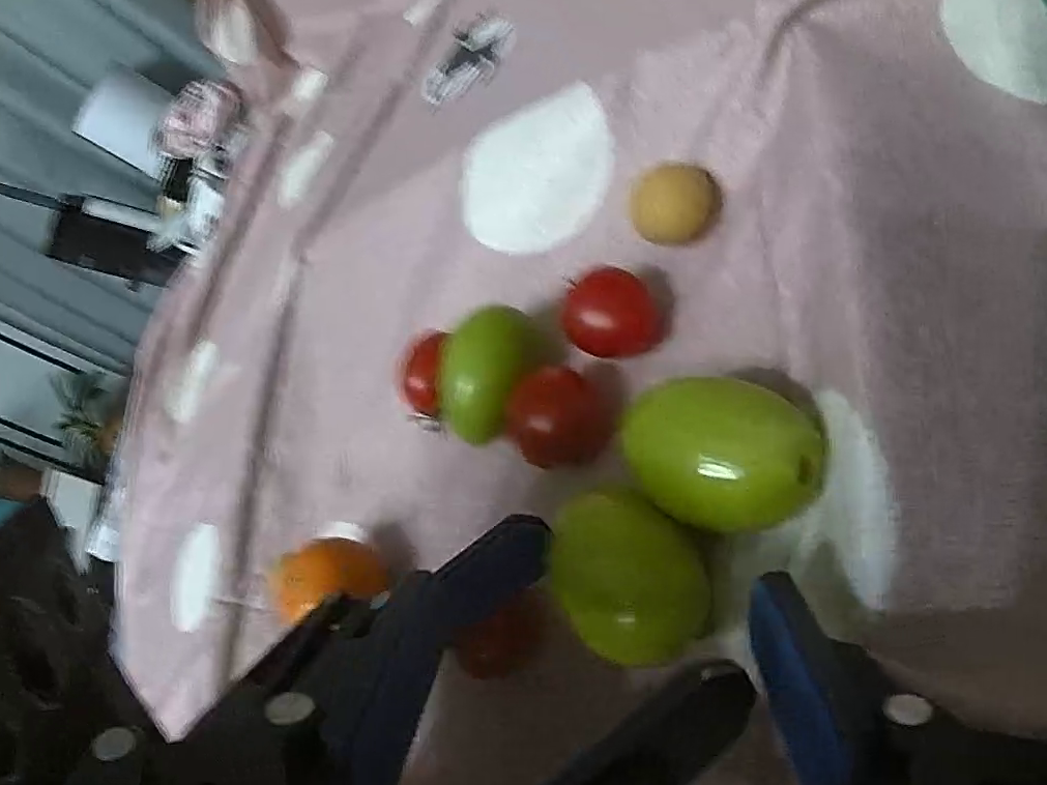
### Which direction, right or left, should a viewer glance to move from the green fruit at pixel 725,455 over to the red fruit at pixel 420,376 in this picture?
left

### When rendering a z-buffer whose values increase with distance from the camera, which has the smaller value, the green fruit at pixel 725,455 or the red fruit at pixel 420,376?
the green fruit

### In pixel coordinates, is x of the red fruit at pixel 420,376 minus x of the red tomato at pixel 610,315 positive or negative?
negative

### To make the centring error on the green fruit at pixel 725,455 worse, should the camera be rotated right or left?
left

